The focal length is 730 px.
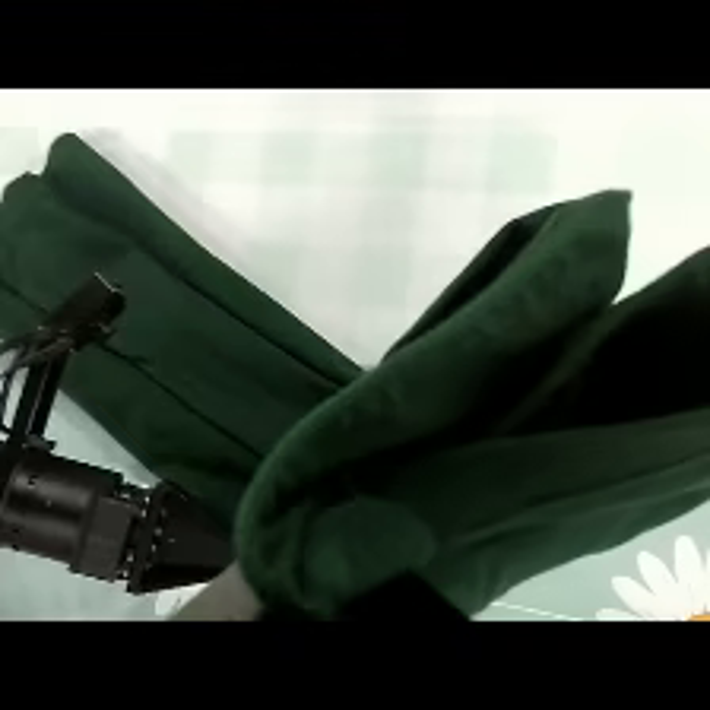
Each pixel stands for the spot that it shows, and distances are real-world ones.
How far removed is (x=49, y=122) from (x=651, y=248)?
45.9 centimetres

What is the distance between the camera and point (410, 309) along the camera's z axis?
1.549 ft

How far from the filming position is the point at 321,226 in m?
0.500

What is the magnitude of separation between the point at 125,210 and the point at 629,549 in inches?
16.02

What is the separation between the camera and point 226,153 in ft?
1.741

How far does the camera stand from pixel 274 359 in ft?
1.605

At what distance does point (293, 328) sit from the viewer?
491 millimetres

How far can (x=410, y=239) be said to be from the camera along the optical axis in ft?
1.570

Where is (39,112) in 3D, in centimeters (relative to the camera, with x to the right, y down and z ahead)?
(-21.7, -23.0, 59.0)

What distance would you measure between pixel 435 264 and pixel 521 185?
72 mm

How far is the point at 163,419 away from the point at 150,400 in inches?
0.68

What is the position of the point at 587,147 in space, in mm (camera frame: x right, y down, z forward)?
(172, -153, 449)

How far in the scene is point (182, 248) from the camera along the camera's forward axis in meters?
0.522

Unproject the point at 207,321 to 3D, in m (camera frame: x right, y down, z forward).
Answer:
(-0.070, -0.052, 0.507)

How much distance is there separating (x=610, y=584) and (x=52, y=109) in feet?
1.755

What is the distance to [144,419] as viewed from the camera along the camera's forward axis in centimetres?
51.1

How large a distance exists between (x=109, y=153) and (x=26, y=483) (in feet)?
0.952

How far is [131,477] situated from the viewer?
0.516 meters

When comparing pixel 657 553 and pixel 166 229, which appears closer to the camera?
pixel 657 553

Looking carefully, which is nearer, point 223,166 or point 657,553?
point 657,553

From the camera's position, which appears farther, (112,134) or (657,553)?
(112,134)
